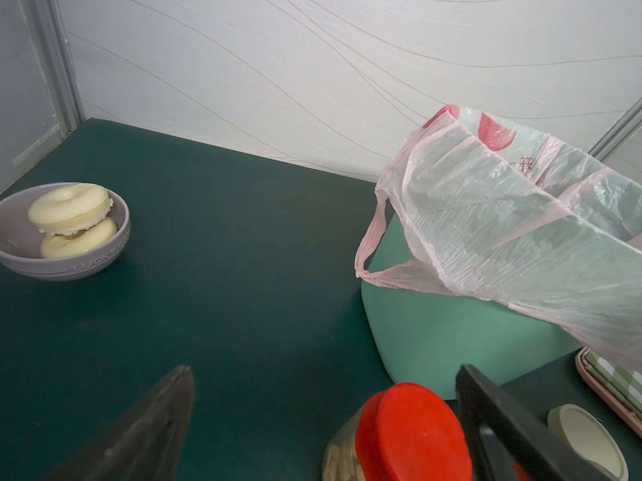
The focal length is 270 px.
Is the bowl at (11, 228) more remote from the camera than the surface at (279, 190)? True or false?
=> False.
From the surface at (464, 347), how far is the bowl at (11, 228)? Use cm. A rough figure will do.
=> 45 cm.
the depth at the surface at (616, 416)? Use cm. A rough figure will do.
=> 39 cm.
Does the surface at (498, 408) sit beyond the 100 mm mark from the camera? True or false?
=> False.
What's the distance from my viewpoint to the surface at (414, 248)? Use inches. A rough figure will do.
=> 9 in.
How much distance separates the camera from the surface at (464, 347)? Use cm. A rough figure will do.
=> 24 cm.
